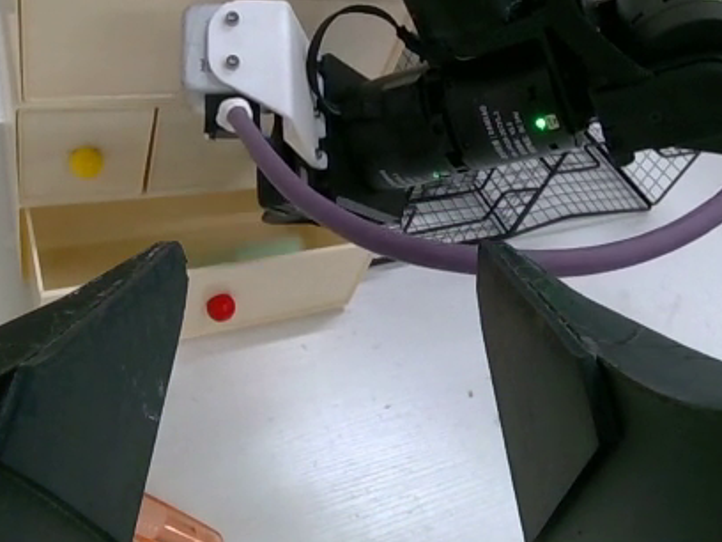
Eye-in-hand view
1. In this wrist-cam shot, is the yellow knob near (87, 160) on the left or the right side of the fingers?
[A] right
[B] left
[B]
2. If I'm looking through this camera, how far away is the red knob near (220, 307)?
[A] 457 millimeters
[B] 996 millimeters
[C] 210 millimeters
[A]
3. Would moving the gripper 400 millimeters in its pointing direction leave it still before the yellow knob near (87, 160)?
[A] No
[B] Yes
[A]
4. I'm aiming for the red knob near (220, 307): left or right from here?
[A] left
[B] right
[A]
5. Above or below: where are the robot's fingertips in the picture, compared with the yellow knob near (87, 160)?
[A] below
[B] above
[A]
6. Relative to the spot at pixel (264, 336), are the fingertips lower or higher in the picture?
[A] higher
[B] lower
[A]
